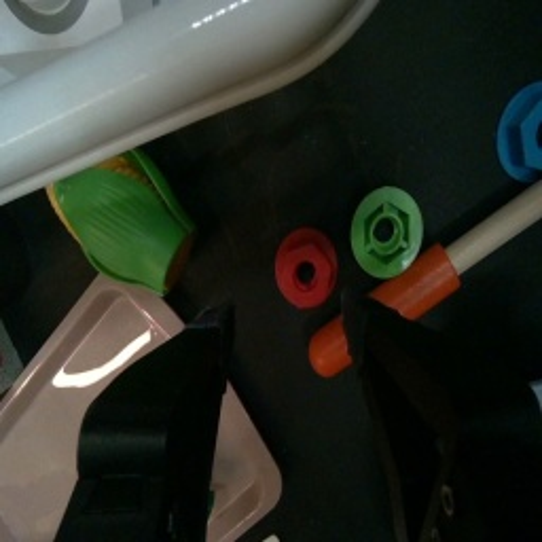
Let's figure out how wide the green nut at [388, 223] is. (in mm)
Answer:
34 mm
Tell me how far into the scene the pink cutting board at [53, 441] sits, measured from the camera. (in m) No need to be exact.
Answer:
0.23 m
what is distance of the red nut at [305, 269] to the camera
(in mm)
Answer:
184 mm
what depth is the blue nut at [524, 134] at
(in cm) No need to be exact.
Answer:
15 cm
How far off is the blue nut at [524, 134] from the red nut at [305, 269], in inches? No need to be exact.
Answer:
4 in
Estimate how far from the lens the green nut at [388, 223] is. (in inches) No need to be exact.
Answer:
7 in
